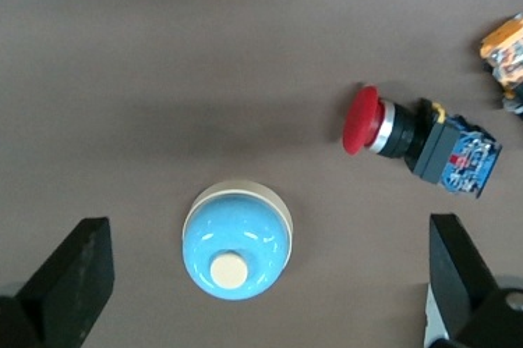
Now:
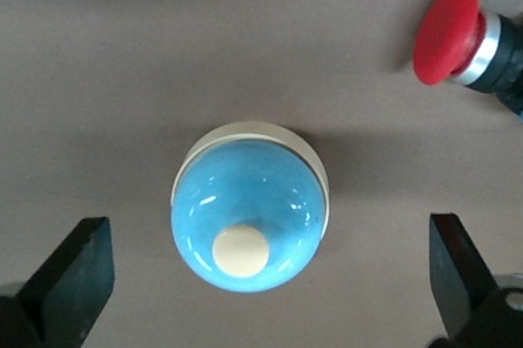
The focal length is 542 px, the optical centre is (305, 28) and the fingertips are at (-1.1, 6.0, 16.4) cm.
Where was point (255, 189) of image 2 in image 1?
[238, 228]
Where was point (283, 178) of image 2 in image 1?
[258, 220]
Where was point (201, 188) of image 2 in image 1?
[202, 228]
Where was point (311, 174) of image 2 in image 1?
[278, 216]
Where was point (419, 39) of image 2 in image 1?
[346, 121]
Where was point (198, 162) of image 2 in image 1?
[201, 209]
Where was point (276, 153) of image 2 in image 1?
[252, 203]
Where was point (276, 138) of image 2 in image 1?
[252, 192]
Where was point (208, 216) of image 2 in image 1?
[207, 247]
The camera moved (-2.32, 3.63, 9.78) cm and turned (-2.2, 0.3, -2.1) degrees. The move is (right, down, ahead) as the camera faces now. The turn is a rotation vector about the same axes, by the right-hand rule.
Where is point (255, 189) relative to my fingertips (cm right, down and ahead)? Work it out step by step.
Match in image 1: (238, 228)
Lens distortion: small
With the camera's turn undone = (238, 228) rotated by (2.2, -0.3, 2.1) degrees = (229, 202)
Shift in x = 229 - 255 = -26 px
Pixels from centre = 229 - 305 = -76 px
Depth = (focal length · move right - pixels from centre · move ahead) / shift = (542 · (-2.32) - (-76) · 9.78) / (-26) = (-1257.44 - (-743.28)) / (-26) = -514.16 / (-26) = 19.8 cm
Right of the camera = (x - centre x) · depth / focal length = (255 - 305) · 19.8 / 542 = -1.8 cm
Down from the camera = (y - centre y) · depth / focal length = (189 - 28) · 19.8 / 542 = 5.9 cm
From the fingertips = (right, down, depth) - fingertips = (-1.8, 5.9, 19.8) - (-1.1, 6.0, 16.4) = (-0.7, -0.1, 3.4) cm
Would closing now pinch that exact spot? no
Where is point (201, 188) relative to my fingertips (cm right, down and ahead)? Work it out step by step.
Match in image 1: (202, 228)
Lens distortion: small, but there's too little parallax to triangulate reliably
Depth by eye ≈ 19.2 cm
Right of the camera = (x - centre x) · depth / focal length = (201 - 305) · 19.2 / 542 = -3.7 cm
Down from the camera = (y - centre y) · depth / focal length = (188 - 28) · 19.2 / 542 = 5.7 cm
From the fingertips = (right, down, depth) - fingertips = (-3.7, 5.7, 19.2) - (-1.1, 6.0, 16.4) = (-2.6, -0.3, 2.8) cm
Would closing now pinch that exact spot? no
